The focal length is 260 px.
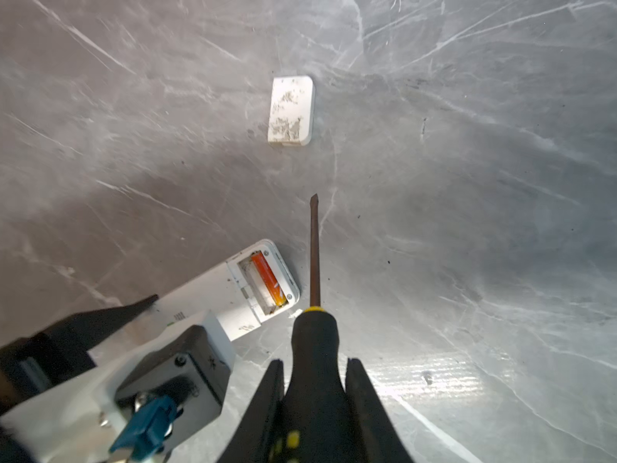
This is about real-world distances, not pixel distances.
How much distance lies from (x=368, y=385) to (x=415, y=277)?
0.131 metres

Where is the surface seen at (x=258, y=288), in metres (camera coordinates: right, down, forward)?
(-0.039, 0.042, 0.208)

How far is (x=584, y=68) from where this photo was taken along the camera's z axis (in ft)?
0.578

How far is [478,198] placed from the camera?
18.7 centimetres

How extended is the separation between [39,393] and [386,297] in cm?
20.1

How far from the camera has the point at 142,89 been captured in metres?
0.276

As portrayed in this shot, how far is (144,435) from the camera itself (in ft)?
0.284

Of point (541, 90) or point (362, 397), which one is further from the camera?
point (541, 90)

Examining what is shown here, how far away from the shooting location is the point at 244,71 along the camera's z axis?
0.808 ft

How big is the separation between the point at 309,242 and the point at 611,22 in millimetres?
262

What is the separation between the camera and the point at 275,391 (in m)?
0.078

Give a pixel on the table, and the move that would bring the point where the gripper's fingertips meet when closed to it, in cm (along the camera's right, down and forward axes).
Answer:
(515, 201), offset (14.6, -6.8, 8.5)

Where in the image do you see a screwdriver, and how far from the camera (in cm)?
(315, 261), 13.6 cm

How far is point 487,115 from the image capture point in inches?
7.46

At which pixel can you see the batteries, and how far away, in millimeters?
[270,283], 202 millimeters

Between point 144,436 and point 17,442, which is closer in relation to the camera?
point 144,436

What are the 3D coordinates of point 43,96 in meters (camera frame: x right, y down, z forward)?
(-0.316, -0.152, 0.314)

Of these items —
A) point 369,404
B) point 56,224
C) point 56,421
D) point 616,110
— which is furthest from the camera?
point 56,224

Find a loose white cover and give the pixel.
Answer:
(292, 110)

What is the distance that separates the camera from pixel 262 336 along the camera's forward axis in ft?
0.720

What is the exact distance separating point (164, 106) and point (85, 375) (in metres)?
0.236

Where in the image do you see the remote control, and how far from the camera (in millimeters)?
(214, 296), 209 millimeters
